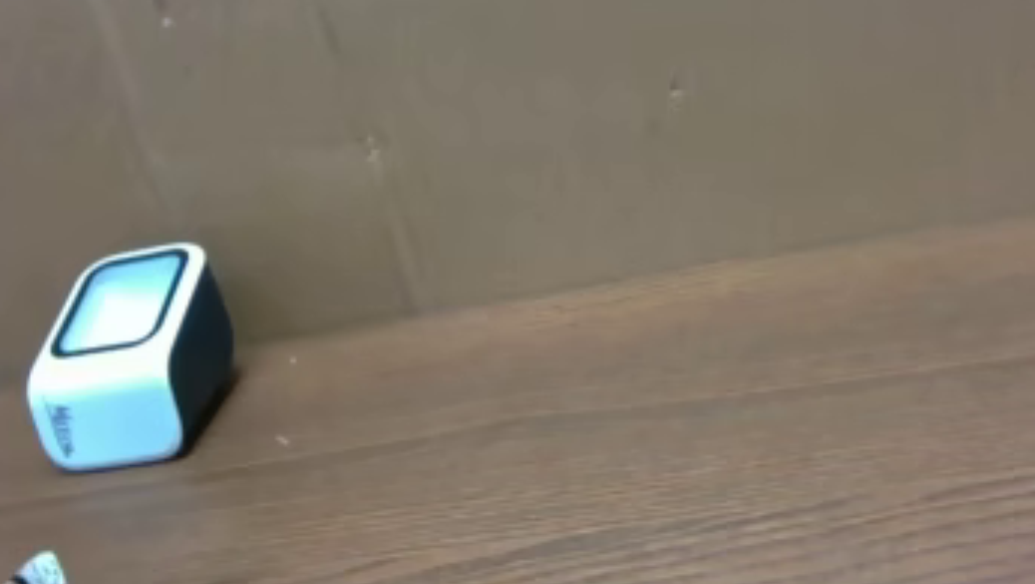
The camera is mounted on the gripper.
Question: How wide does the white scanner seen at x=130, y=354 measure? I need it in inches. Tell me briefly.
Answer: The true width of the white scanner seen at x=130, y=354 is 4.6 inches.

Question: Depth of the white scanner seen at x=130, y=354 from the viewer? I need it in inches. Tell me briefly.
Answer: The white scanner seen at x=130, y=354 sits 21.1 inches from the camera.

